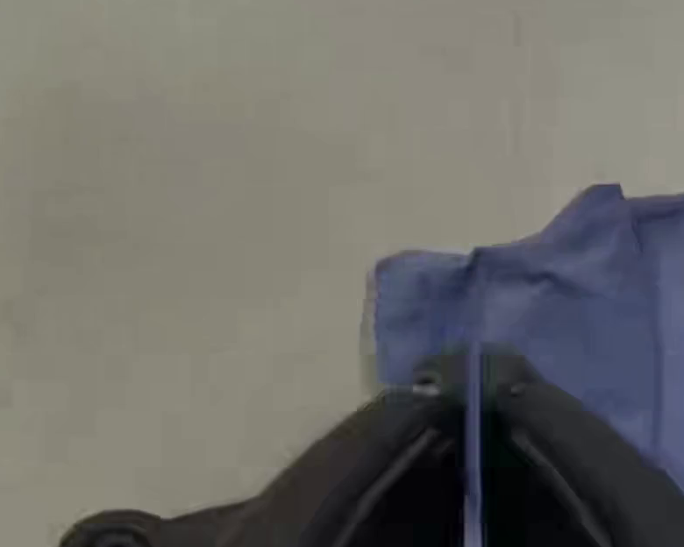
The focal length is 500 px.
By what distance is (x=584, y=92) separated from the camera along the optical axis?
11.40 inches

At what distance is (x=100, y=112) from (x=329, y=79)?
19.5 cm

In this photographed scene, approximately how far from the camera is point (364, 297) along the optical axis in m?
0.249

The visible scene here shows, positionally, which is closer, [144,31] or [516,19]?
[516,19]

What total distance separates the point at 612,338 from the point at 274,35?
34.0cm

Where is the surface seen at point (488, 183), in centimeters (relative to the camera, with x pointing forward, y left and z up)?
(26.7, -8.1, 4.9)

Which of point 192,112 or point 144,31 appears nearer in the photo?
point 192,112

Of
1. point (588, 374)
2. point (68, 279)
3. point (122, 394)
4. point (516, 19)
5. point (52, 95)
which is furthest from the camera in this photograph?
point (52, 95)

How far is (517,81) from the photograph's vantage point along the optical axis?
30.6 centimetres

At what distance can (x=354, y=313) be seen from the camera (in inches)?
9.66

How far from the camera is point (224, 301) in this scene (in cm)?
26.2

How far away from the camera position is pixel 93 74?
0.407 meters

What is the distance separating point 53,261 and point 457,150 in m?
0.267

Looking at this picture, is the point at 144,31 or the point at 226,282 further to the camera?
the point at 144,31

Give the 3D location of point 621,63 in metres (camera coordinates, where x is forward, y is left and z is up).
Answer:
(0.297, -0.201, 0.147)

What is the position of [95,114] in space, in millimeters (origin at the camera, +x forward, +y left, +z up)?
(373, 208, 114)

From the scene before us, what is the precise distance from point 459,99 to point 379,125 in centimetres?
5.7

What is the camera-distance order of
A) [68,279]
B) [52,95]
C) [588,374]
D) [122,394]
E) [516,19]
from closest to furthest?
[588,374] → [122,394] → [68,279] → [516,19] → [52,95]

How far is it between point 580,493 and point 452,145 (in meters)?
0.250

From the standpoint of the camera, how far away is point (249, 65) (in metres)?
0.365

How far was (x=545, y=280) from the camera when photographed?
227 mm

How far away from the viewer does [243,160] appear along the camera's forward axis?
312mm

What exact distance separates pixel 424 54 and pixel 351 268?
0.182 meters
